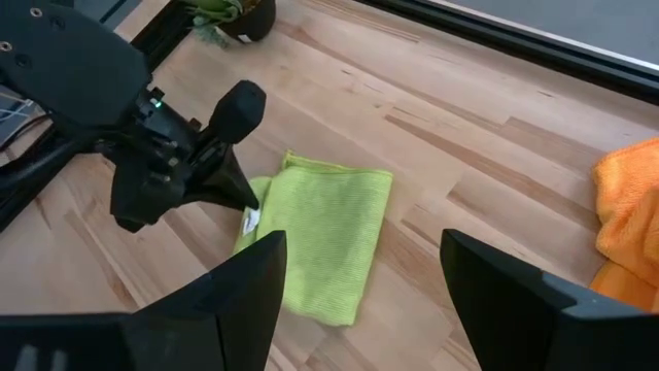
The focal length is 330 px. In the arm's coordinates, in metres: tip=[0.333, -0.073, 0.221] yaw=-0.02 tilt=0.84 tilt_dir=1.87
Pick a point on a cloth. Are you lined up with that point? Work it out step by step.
Cloth: pixel (323, 199)
Where the gripper would land if it went straight down: (428, 304)
Gap right in the image ≈ -0.102 m
Gap up in the image ≈ 0.114 m
Image right, in the arm's axes = (cos(yaw), sin(yaw)) = (cos(-0.02), sin(-0.02)) = (1.000, -0.020)
Image up, in the arm's axes = (-sin(yaw), cos(yaw)) = (0.020, 1.000)
Move = gap right × image right + gap up × image up = -0.102 × (1.000, -0.020) + 0.114 × (0.020, 1.000) = (-0.100, 0.116) m
Target = tip + move = (0.333, -0.073) + (-0.100, 0.116) = (0.233, 0.043) m
Distance to move = √((-0.100)² + 0.116²) = 0.153 m
Lined up (within 0.02 m)? 0.153 ≥ 0.02, so no
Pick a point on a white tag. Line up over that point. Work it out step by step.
White tag: pixel (252, 217)
Where the gripper would land if it went straight down: (428, 304)
Gap right in the image ≈ -0.183 m
Gap up in the image ≈ 0.095 m
Image right, in the arm's axes = (cos(yaw), sin(yaw)) = (cos(-0.02), sin(-0.02)) = (1.000, -0.020)
Image up, in the arm's axes = (-sin(yaw), cos(yaw)) = (0.020, 1.000)
Move = gap right × image right + gap up × image up = -0.183 × (1.000, -0.020) + 0.095 × (0.020, 1.000) = (-0.181, 0.099) m
Target = tip + move = (0.333, -0.073) + (-0.181, 0.099) = (0.152, 0.026) m
Distance to move = √((-0.181)² + 0.099²) = 0.206 m
Lined up before moving (within 0.02 m)? 0.206 ≥ 0.02, so no
